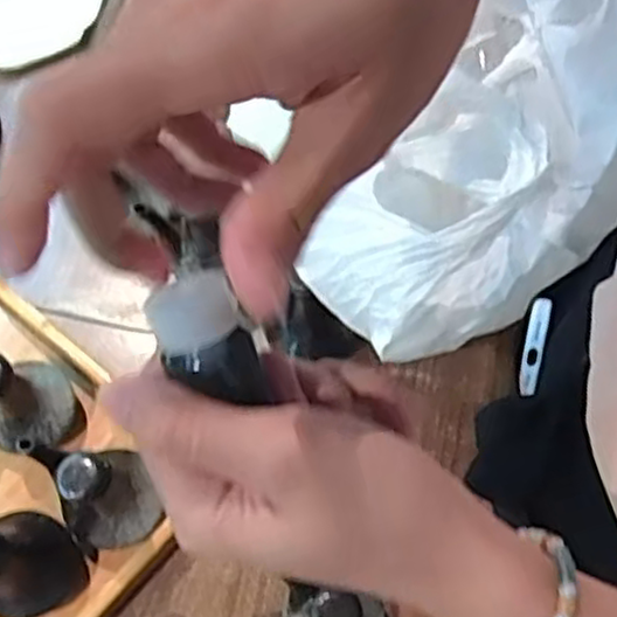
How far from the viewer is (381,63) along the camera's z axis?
0.693 feet

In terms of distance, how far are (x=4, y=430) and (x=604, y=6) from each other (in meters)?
0.464

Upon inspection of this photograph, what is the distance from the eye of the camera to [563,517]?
36.9cm

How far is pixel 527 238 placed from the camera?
0.486 meters

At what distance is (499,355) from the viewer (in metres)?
0.606

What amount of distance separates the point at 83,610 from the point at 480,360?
33.1 centimetres

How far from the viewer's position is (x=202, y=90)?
0.652ft

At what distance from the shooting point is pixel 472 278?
50.3 cm

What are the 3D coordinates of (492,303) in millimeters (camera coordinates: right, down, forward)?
(112, -1, 497)

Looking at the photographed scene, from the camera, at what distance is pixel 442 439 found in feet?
1.938

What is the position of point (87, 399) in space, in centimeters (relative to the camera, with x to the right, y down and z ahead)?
(-16.0, 6.8, 59.3)

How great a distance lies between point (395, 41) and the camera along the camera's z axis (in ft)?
0.697

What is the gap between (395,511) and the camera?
9.13 inches

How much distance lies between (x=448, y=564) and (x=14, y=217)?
153 millimetres

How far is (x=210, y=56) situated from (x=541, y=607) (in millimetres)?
182

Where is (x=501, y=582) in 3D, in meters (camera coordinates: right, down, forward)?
(0.060, 0.085, 0.239)

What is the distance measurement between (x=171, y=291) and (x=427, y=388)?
0.393 metres
